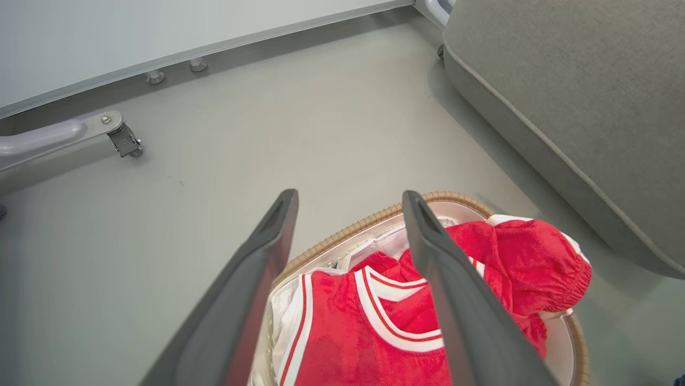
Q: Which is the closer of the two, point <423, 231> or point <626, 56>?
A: point <423, 231>
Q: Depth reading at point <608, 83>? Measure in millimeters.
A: 306 mm
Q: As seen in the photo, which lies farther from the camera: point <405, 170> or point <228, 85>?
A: point <228, 85>
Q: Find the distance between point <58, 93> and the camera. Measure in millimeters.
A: 500 mm
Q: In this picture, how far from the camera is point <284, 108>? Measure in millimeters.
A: 596 mm
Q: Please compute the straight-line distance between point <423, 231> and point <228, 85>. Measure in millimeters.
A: 679 mm
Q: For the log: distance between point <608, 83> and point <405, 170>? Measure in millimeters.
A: 318 mm
